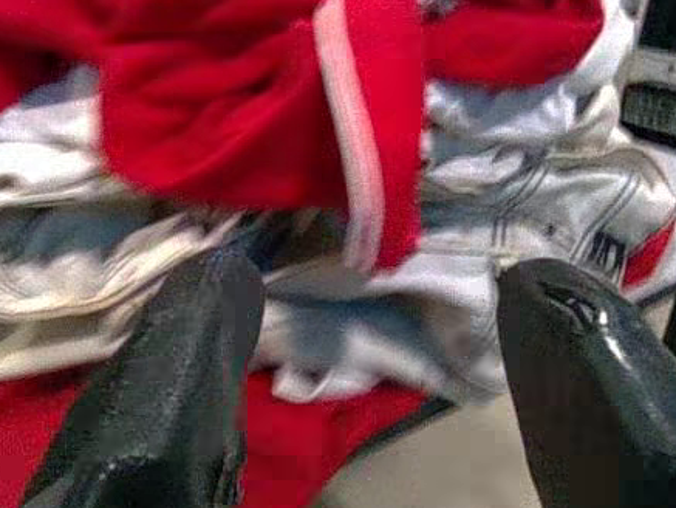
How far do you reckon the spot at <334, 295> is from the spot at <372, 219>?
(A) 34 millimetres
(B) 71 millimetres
B
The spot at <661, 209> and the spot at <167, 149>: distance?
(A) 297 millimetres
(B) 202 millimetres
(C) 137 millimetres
A
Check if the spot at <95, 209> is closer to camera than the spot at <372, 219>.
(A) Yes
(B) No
B
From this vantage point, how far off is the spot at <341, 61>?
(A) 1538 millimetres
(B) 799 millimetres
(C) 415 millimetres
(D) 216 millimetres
D
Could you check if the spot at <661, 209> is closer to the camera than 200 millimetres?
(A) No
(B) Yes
A
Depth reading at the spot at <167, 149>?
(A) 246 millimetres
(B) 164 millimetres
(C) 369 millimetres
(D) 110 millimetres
A
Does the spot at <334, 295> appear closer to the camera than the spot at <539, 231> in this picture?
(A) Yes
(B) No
A
